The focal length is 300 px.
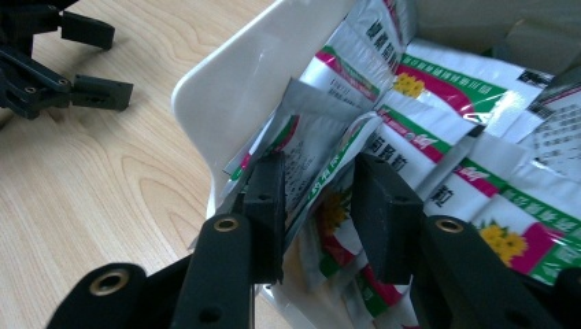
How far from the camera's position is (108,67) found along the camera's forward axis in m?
0.279

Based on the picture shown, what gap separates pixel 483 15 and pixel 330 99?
0.257 ft

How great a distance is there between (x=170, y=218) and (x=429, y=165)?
0.521 feet

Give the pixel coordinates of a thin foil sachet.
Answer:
(322, 147)

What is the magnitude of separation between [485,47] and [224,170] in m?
0.134

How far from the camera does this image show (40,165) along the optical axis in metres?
0.233

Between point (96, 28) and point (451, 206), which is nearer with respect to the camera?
point (451, 206)

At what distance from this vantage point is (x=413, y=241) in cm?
7.4

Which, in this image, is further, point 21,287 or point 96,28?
point 96,28

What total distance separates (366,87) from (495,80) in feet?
0.178

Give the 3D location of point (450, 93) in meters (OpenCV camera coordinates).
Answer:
(0.075, -0.033, 0.138)

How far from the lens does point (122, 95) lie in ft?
0.759

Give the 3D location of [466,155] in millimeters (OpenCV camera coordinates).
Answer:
(60, -3, 100)

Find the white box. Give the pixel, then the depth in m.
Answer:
(233,76), 0.104 m

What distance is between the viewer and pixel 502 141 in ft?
0.301

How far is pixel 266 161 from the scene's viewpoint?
3.69 inches

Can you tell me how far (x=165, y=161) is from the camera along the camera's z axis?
21.6 centimetres

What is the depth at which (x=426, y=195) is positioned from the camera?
0.094 m

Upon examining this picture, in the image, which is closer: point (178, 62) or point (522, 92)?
point (522, 92)
